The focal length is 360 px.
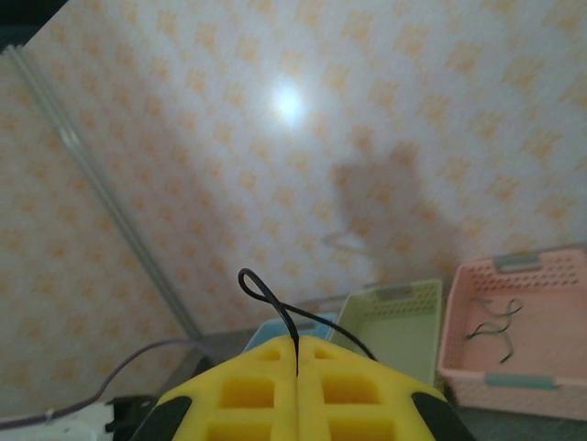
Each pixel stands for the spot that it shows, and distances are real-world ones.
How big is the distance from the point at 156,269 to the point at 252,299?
0.31 meters

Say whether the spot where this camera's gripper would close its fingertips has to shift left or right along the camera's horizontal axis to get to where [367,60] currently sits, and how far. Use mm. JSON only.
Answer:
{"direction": "right", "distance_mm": 126}

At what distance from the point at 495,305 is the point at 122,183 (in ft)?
3.12

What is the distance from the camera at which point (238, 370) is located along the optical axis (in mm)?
73

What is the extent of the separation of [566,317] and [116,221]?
3.491 ft

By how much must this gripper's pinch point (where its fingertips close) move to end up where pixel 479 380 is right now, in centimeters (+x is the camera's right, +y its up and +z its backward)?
(25.1, -19.0, -39.7)

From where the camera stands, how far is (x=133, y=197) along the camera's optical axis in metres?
0.99

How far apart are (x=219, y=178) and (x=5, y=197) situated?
1.564 feet

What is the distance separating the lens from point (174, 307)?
1091mm

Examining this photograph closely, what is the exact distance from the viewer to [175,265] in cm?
105.4

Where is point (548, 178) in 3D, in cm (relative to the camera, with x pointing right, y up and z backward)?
(44.1, 6.8, -62.3)

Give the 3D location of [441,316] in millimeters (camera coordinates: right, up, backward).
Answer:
(258, -177, -638)

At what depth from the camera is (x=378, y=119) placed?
0.68 metres

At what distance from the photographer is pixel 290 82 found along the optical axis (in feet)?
2.31

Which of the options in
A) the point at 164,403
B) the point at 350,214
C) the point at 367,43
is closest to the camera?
the point at 164,403

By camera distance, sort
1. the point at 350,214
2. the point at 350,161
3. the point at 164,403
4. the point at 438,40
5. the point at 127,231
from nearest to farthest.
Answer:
1. the point at 164,403
2. the point at 438,40
3. the point at 350,161
4. the point at 350,214
5. the point at 127,231

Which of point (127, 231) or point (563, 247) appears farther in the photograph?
point (127, 231)

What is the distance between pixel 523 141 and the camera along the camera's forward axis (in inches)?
24.05

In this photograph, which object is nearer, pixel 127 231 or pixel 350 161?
pixel 350 161

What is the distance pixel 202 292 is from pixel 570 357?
34.35 inches

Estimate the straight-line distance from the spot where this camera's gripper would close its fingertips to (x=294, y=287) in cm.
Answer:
84.8

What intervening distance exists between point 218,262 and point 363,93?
23.04 inches

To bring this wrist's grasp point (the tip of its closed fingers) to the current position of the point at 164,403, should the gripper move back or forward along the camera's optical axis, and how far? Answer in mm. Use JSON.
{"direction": "back", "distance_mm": 30}

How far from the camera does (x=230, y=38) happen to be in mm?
707

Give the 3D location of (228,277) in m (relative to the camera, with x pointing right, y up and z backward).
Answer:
(-0.190, -0.165, -0.997)

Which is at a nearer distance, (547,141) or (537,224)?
(547,141)

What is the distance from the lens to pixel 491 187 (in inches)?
26.08
